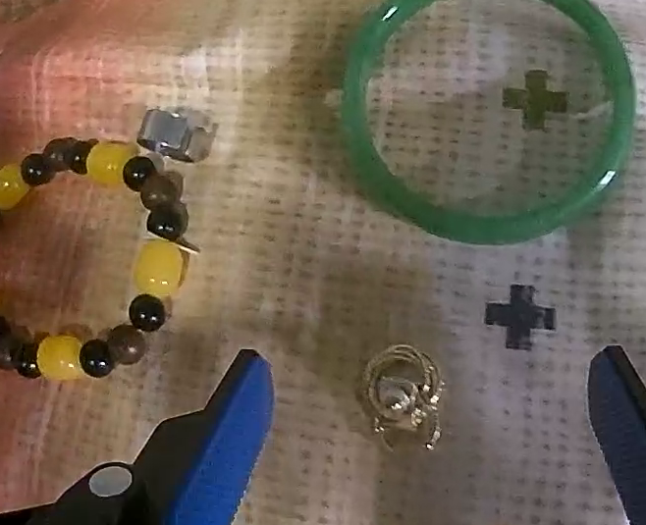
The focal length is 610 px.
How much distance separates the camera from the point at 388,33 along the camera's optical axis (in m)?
0.147

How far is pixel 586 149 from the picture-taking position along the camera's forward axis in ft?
0.452

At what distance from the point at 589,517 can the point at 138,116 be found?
0.515 ft

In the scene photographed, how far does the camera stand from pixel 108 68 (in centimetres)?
16.9

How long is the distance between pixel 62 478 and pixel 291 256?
87 millimetres

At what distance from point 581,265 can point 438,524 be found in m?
0.069

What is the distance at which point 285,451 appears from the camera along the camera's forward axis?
13.6 centimetres

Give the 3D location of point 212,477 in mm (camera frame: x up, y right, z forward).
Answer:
(-34, -18, 91)

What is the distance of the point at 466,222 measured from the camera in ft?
0.456

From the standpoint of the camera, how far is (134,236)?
16.0 cm

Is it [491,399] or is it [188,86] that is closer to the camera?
[491,399]

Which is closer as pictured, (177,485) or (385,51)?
(177,485)

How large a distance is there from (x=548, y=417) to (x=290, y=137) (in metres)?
0.095

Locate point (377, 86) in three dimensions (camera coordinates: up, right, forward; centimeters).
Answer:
(4.6, 1.3, 15.2)

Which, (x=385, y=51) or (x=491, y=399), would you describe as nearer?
(x=491, y=399)

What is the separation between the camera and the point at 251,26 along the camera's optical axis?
161mm

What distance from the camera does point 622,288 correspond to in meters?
0.129
